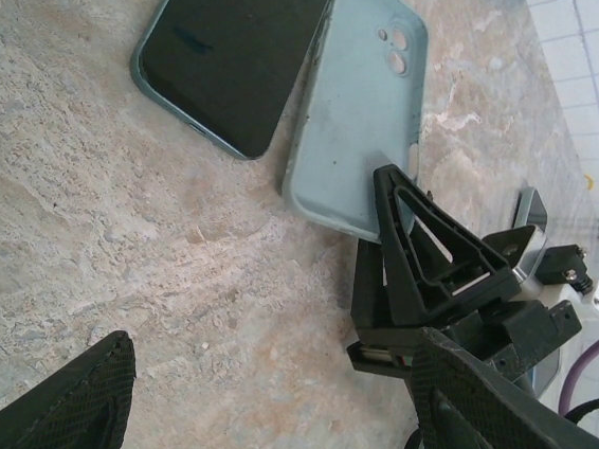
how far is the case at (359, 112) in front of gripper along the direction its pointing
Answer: Along where the gripper points, the separation between its tips and the case at (359, 112) is 15.5 cm.
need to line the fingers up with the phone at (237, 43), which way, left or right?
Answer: With the gripper as reference, the phone at (237, 43) sits to the left.
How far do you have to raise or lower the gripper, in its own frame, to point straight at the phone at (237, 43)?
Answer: For the arm to point straight at the phone at (237, 43), its up/down shift in the gripper's own frame is 5.4 cm up.
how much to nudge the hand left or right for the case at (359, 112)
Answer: The sideways correction needed to align the end effector with the case at (359, 112) is 4.8 cm right.
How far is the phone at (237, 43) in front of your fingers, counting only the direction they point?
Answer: The forward distance from the fingertips along the approach axis to the phone at (237, 43) is 12.1 cm.
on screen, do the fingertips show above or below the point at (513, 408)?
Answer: In the picture, the fingertips are above the point at (513, 408).
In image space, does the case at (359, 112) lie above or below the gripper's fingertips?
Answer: In the image, the case at (359, 112) is above the gripper's fingertips.
